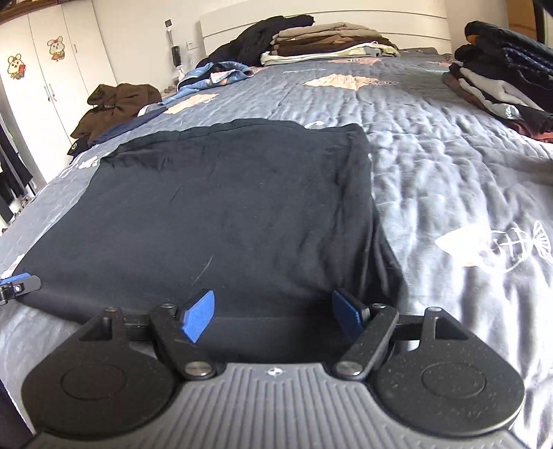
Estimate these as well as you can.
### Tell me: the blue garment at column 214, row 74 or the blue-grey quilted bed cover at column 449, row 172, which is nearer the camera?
That would be the blue-grey quilted bed cover.

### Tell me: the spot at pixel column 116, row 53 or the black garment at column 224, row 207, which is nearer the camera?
That would be the black garment at column 224, row 207.

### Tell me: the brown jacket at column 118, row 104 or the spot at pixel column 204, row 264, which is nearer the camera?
That would be the spot at pixel column 204, row 264.

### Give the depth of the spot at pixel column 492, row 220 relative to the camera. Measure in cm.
The depth is 17.9 cm.

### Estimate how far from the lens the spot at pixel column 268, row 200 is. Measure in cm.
Estimated at 24.2 cm.

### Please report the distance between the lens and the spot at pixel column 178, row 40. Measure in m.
About 1.583 m from the camera.

